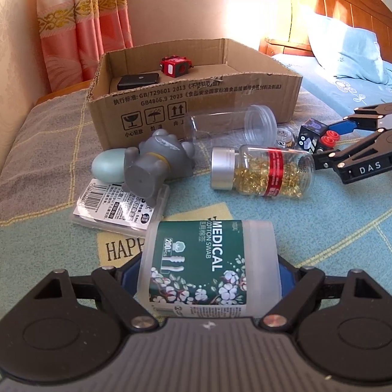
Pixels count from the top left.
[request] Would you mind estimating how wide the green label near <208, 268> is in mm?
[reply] 52
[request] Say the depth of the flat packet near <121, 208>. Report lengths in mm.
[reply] 186
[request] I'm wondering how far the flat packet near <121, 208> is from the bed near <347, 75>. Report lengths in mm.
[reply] 1209
